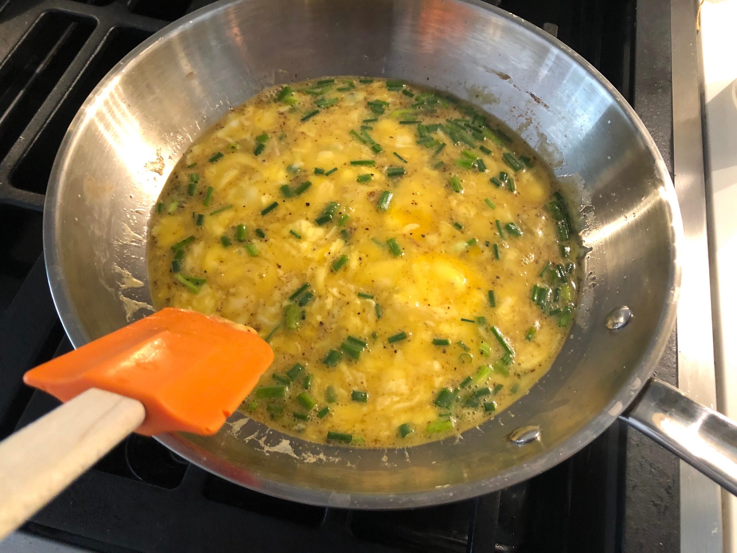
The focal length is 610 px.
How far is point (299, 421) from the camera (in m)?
0.30
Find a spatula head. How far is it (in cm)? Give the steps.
Position in the image: (165, 369)
Edge pixels: (26, 374), (267, 367)
Span in the image = √((267 − 26)² + (374 − 367)²) = 241 px
True span ≈ 8.8 cm
Depth = focal length × true span / span in the image = 610 × 8.8 / 241 = 22.3 cm
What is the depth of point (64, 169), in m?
0.30
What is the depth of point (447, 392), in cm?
31.0
